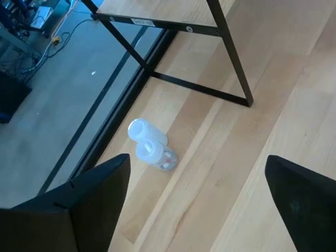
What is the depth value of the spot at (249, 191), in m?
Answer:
About 0.270 metres from the camera.
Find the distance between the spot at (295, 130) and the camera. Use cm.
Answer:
The camera is 27.1 centimetres from the spot at (295, 130).
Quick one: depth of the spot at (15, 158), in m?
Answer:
Approximately 2.150 metres.
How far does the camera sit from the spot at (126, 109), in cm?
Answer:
Approximately 41.9 centimetres.
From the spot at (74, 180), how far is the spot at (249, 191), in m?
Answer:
I'd say 0.238 metres.
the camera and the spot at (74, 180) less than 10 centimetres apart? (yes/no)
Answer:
yes
